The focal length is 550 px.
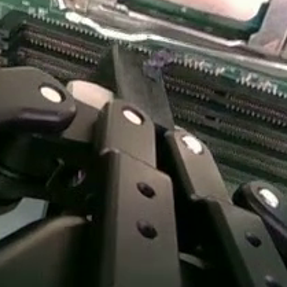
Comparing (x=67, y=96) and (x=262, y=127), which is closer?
(x=67, y=96)

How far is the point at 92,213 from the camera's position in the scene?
0.303 ft

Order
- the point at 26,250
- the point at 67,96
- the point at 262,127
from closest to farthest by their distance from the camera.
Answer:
1. the point at 26,250
2. the point at 67,96
3. the point at 262,127

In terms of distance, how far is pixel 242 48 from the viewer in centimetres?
16.2

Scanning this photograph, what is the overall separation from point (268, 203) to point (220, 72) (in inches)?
2.55

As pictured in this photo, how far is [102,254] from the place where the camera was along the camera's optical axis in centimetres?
7.6

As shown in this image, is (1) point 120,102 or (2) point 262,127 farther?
(2) point 262,127

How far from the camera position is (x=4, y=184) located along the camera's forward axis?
0.107m

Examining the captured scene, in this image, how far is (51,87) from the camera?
0.375 feet

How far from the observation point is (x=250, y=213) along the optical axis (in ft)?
0.351

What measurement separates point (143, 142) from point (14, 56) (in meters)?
0.085

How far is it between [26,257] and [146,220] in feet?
0.065

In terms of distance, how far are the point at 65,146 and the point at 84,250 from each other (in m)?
0.031

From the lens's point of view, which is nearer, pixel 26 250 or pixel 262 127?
pixel 26 250

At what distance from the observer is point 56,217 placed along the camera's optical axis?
0.089 m

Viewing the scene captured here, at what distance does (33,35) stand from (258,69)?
0.073 m

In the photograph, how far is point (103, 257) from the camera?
2.94 inches

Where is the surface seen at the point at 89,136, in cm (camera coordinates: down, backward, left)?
(-0.1, -11.3, 1.1)

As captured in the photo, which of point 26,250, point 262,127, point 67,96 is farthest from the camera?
point 262,127

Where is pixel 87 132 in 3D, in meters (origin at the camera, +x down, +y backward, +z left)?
(-0.002, -0.114, 0.012)

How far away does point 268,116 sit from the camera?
0.582ft

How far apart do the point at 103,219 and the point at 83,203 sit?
0.091ft

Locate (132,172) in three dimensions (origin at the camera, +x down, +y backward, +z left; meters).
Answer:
(0.005, -0.097, 0.002)
